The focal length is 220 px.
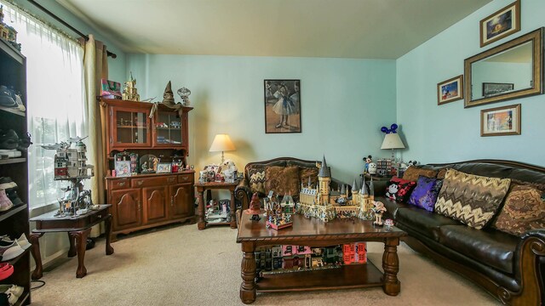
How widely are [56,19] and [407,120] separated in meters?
4.94

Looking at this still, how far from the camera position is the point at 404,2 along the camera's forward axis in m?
2.42

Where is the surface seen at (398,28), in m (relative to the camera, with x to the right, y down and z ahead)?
(1.71, -1.69, 2.97)

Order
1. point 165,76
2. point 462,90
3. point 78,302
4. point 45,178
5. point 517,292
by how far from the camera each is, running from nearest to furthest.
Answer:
point 517,292 → point 78,302 → point 45,178 → point 462,90 → point 165,76

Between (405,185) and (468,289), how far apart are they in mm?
1276

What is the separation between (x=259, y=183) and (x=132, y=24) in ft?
8.87

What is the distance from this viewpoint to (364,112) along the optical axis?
4043 millimetres

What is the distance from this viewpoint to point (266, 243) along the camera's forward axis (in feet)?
5.28

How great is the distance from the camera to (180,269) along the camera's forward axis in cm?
211

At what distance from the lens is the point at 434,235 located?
203 centimetres

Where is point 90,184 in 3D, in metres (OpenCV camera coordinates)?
(-2.28, 0.39, 2.76)

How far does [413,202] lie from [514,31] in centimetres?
204

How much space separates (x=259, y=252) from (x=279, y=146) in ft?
7.31

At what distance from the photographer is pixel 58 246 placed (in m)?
2.37

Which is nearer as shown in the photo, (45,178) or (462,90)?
(45,178)

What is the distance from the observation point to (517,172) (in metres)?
2.06

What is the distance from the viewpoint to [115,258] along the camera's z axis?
7.58ft

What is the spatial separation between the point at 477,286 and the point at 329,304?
1.29m

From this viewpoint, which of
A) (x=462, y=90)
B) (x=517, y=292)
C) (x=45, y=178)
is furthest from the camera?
(x=462, y=90)

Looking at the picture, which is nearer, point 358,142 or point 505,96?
point 505,96

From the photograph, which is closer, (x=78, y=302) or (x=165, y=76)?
(x=78, y=302)

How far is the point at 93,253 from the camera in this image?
2.43 metres

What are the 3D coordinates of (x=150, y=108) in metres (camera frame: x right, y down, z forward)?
(-1.74, -0.64, 3.12)
